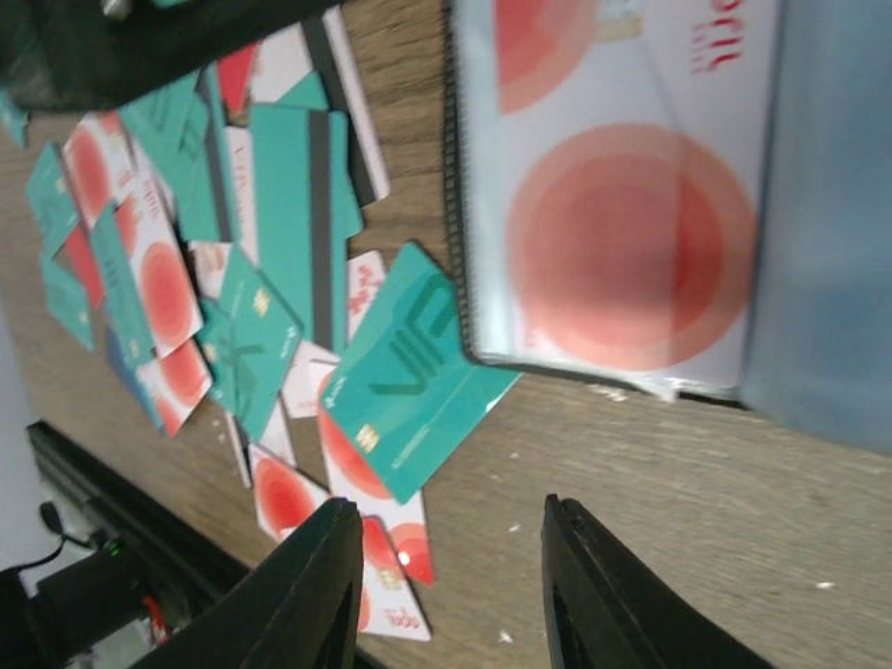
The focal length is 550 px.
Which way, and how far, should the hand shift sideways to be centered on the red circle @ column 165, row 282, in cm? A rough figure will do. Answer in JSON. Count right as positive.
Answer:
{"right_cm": -15}
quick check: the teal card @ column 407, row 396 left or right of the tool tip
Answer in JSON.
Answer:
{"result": "left"}
